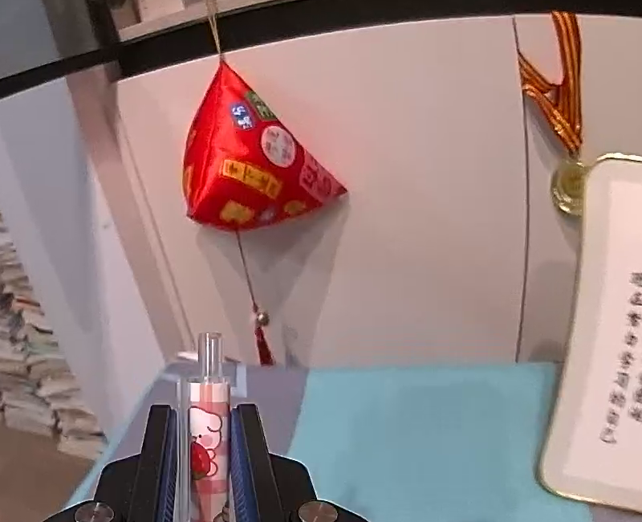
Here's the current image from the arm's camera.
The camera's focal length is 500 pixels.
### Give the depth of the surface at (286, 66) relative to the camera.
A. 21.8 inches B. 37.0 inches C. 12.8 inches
A. 21.8 inches

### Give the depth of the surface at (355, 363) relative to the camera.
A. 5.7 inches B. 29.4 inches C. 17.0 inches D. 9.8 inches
B. 29.4 inches

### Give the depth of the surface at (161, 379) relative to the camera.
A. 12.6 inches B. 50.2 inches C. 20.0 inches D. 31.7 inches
C. 20.0 inches

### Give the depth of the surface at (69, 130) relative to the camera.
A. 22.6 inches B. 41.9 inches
A. 22.6 inches

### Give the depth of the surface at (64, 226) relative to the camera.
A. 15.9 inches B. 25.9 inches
B. 25.9 inches

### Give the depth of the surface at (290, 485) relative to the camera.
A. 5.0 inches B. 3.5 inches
B. 3.5 inches

